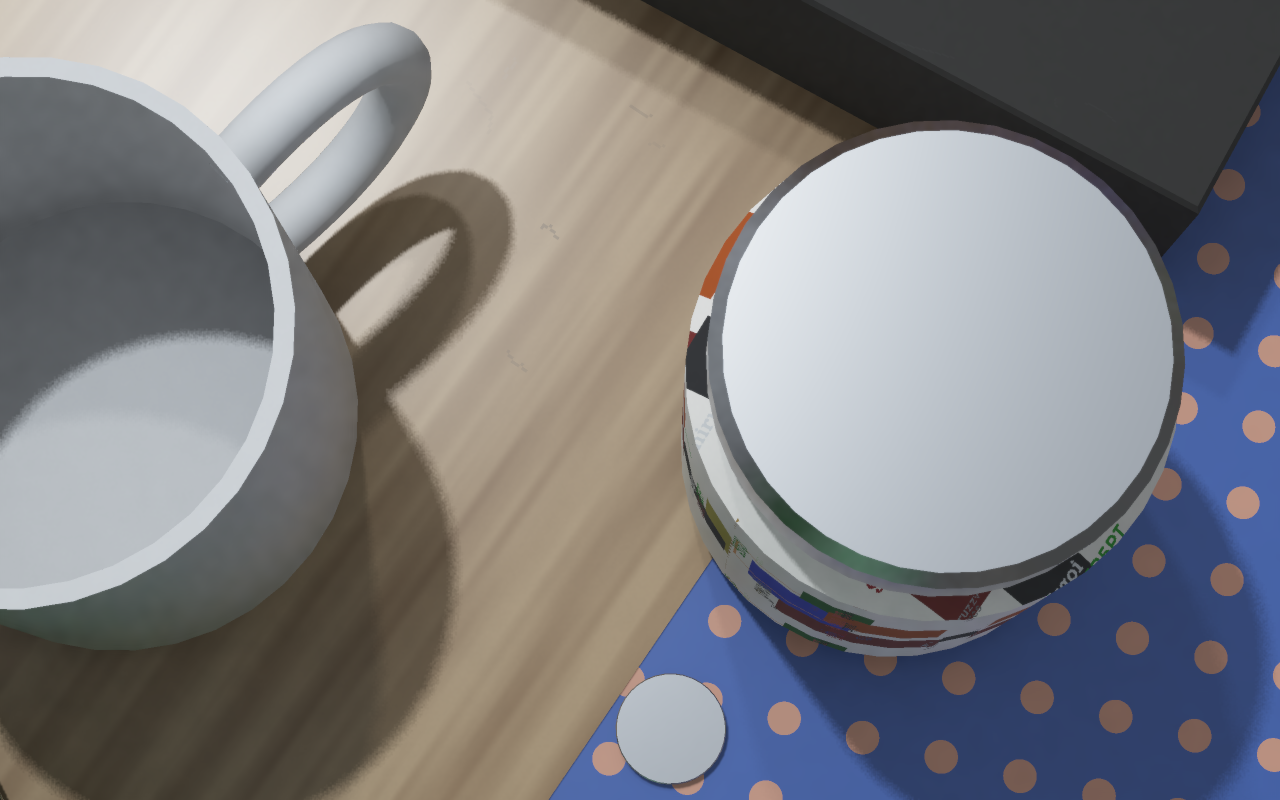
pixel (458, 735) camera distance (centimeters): 45.0
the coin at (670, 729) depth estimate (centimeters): 44.8
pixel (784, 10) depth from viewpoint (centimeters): 43.3
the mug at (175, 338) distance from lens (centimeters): 45.7
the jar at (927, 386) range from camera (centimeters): 35.8
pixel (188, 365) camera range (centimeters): 45.7
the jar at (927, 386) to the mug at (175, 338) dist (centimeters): 15.7
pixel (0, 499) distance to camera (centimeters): 45.3
